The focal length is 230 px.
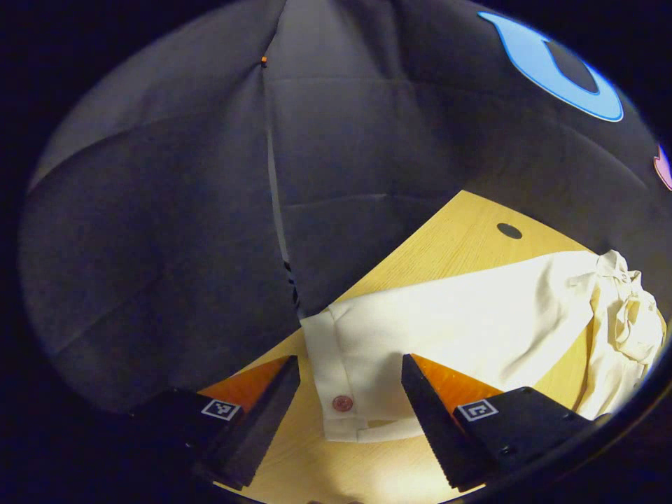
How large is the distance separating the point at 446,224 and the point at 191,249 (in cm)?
50.6

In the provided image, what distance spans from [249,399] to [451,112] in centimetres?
55.1

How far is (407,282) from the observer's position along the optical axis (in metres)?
0.245

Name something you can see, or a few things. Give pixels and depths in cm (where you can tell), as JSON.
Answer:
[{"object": "counter", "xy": [465, 241], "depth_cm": 30.7}, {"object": "cream garment", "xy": [619, 329]}, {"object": "small reddish button", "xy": [342, 403]}]

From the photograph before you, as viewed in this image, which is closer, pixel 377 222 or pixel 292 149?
pixel 292 149

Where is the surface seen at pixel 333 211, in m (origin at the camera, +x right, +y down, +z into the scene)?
(-0.007, -0.108, 0.523)

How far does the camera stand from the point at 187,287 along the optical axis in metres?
0.436

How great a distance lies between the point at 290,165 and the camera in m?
0.432

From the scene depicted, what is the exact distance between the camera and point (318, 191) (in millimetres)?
482

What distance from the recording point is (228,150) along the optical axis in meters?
0.355

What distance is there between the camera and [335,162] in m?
0.452

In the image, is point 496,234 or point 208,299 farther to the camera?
point 208,299

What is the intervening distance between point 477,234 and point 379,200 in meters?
0.275

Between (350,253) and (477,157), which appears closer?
(477,157)

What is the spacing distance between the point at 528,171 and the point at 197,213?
689mm

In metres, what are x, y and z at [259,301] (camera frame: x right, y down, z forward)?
(-0.207, 0.148, 0.562)

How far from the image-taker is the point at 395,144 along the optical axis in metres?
0.448

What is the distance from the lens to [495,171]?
1.210ft
